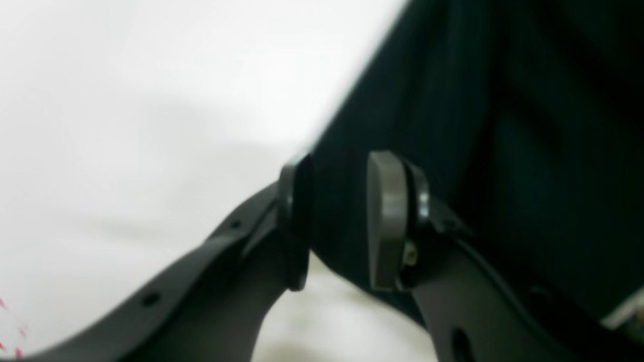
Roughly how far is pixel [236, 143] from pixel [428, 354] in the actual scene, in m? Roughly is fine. Around 0.18 m.
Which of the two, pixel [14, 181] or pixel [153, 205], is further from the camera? Pixel [14, 181].
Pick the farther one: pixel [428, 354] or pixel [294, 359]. Pixel [294, 359].
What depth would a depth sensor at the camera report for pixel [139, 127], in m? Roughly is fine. Around 0.22 m.
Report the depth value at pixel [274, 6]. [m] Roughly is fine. Around 0.17 m.
